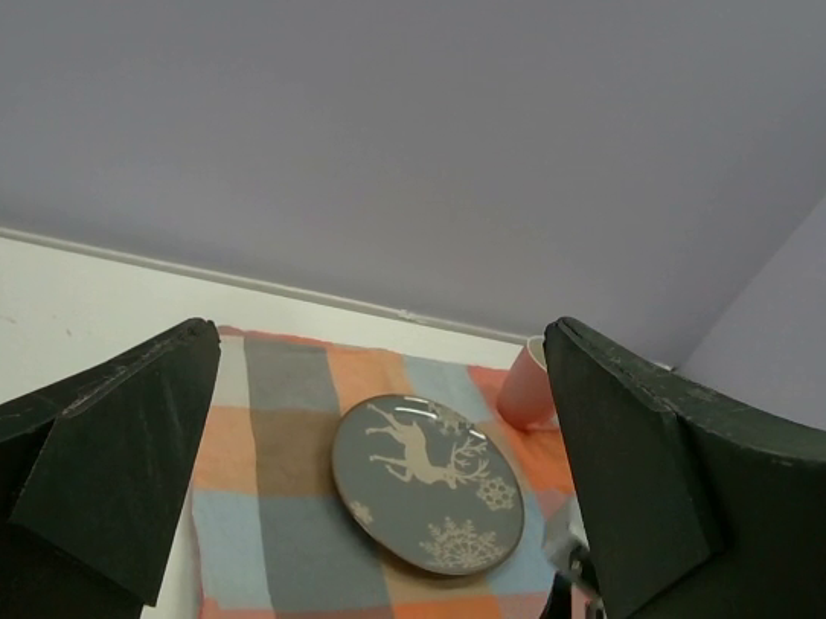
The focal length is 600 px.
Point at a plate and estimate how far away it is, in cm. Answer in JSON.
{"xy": [427, 482], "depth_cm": 60.7}
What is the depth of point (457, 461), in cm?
64.8
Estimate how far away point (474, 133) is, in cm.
74.4
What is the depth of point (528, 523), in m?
0.621
